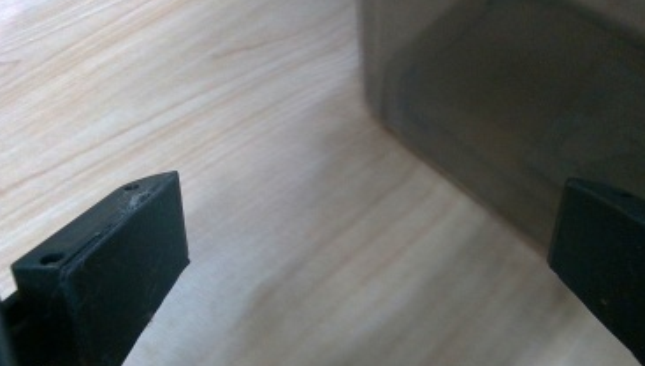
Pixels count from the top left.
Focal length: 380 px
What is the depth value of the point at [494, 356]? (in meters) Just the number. 0.116
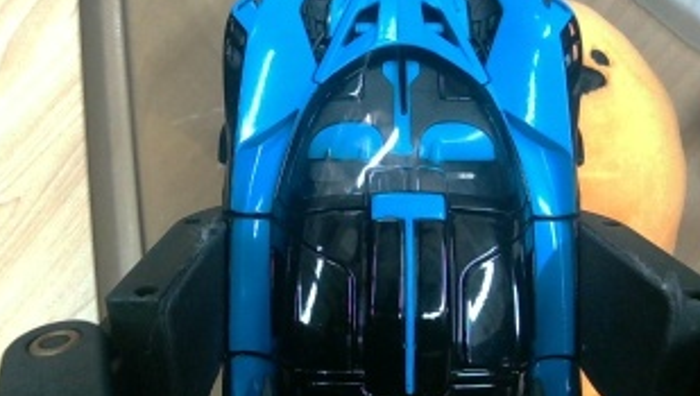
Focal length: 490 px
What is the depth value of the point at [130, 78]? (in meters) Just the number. 0.245
